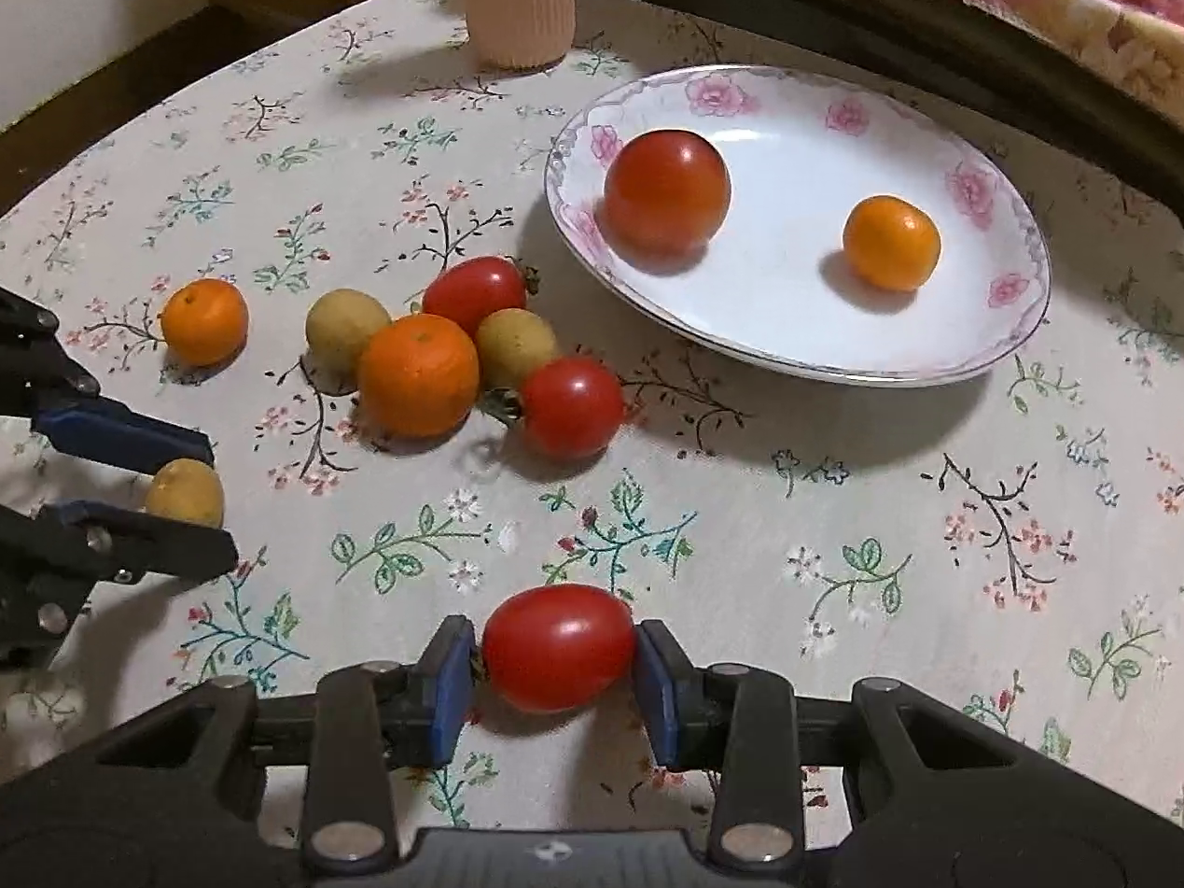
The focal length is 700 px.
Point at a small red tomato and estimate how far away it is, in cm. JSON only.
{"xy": [560, 648], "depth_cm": 13.1}
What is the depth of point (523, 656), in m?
0.131
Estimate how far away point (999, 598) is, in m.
0.165
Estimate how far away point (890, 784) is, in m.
0.063
